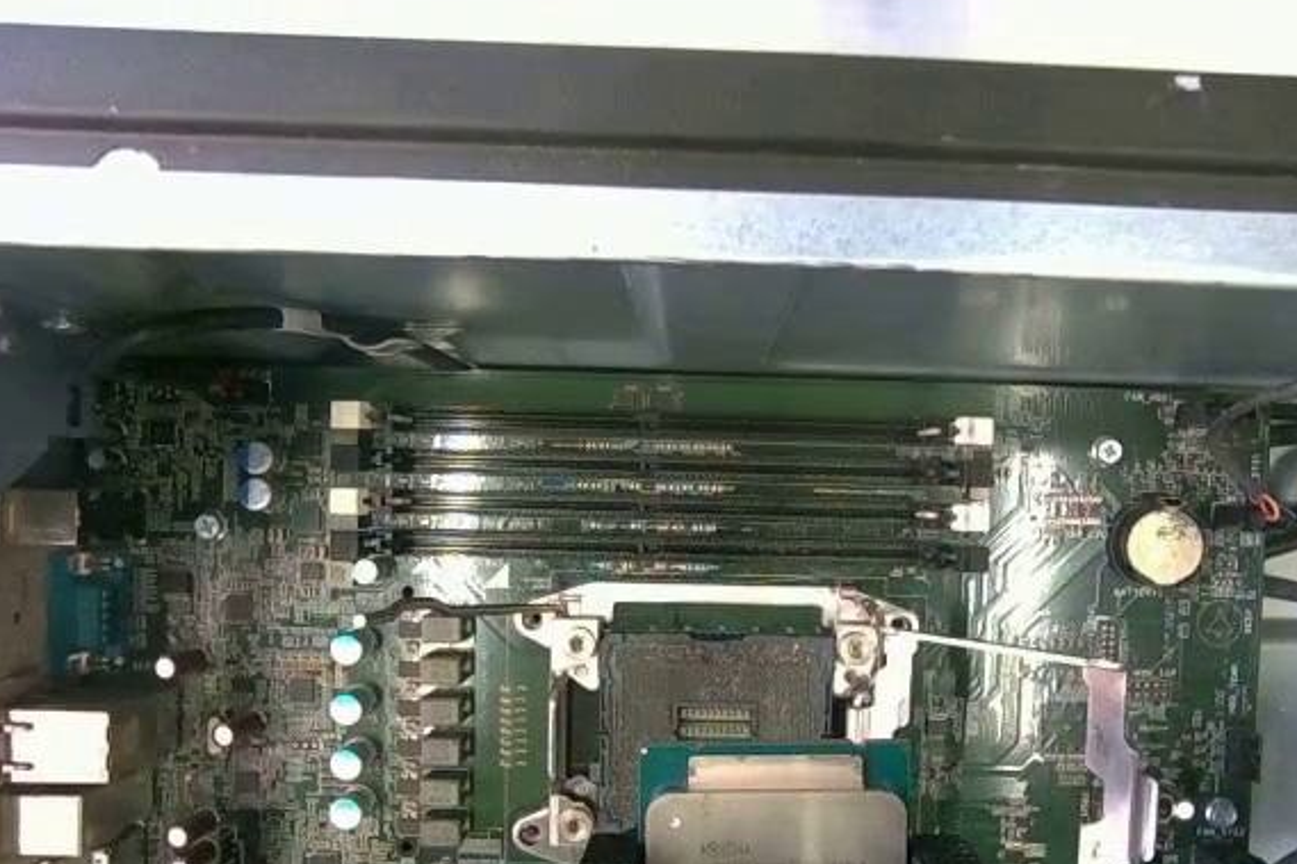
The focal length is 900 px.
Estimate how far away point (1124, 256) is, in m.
0.083
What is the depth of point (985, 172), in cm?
8.2
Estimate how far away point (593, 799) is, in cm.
23.3
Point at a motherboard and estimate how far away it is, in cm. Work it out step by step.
Location: (395, 614)
Edges: (103, 708), (1254, 708)
Size in the image = 1254 − 103 = 1151 px
True size ≈ 28.6 cm
Distance = focal length × true size / size in the image = 900 × 28.6 / 1151 = 22.4 cm
